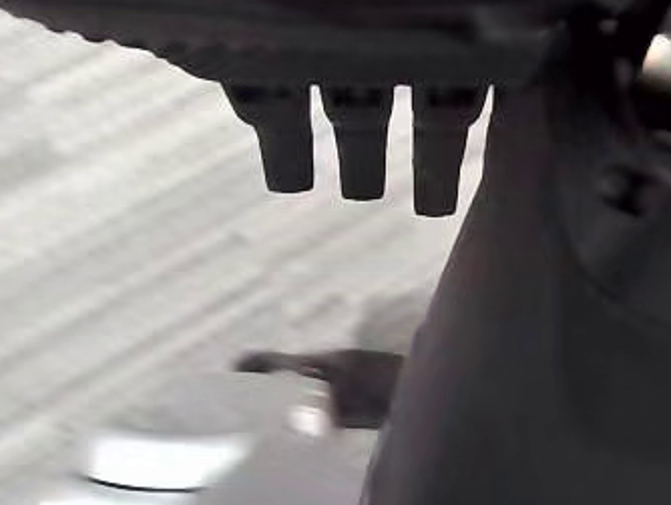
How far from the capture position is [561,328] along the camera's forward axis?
7.0 cm

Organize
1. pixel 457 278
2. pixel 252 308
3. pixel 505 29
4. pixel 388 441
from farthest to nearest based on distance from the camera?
pixel 252 308 > pixel 388 441 > pixel 457 278 > pixel 505 29

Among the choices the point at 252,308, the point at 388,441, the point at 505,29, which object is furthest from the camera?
the point at 252,308

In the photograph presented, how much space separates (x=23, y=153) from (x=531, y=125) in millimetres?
716

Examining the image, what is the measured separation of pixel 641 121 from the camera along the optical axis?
0.055m

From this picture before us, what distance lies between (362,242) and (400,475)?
0.534 m

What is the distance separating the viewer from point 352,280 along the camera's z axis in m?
0.644

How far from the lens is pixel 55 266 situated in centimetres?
66.7

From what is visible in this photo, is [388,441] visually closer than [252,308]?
Yes

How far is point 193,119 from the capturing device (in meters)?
0.686

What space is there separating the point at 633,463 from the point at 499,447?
18 mm

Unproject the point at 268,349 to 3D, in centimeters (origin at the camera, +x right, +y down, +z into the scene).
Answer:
(-6.4, 9.7, 63.8)

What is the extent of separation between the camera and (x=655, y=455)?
7.7cm

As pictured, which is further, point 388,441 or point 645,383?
point 388,441

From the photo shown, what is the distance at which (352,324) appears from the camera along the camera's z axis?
2.089 feet

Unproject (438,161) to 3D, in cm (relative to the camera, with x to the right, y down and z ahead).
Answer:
(2.4, -2.0, 13.4)

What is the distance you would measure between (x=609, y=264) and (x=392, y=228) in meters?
0.590

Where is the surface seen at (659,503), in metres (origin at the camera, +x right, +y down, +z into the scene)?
(0.047, 0.036, 0.085)

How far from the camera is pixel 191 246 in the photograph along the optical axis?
66.2 centimetres

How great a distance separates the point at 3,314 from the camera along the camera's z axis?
0.663 m

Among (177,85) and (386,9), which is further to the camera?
(177,85)

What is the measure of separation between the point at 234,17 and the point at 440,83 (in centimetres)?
2.6
